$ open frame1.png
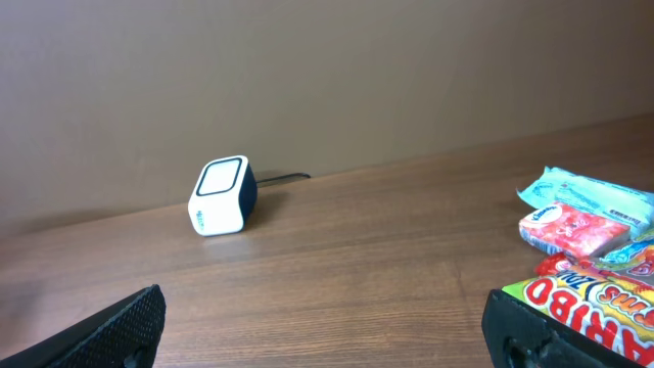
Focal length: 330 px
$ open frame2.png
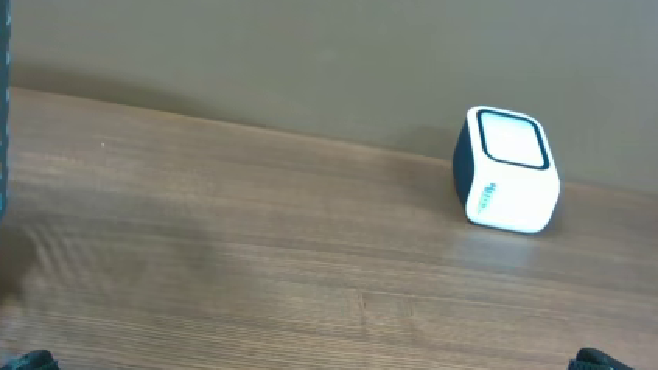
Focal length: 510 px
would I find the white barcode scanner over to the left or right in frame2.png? right
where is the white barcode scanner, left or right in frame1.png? left
